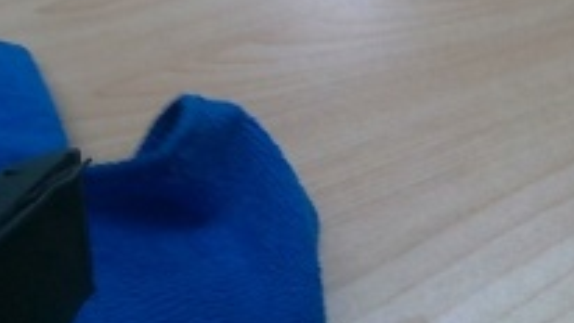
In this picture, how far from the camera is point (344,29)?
About 24.1 centimetres

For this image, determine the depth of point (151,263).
About 15.7 centimetres

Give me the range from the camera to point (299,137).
About 20.6 centimetres

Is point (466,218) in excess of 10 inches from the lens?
No

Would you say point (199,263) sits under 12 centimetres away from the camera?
No

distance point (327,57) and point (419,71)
About 3.5 centimetres

